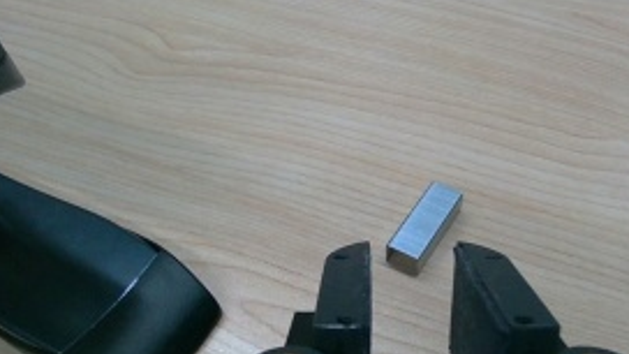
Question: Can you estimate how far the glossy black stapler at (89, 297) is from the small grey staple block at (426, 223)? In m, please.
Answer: 0.113 m

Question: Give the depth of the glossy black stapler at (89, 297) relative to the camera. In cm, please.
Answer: 15.9 cm

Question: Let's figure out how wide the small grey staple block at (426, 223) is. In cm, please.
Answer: 1.4 cm

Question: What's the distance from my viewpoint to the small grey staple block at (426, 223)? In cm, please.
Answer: 17.8 cm

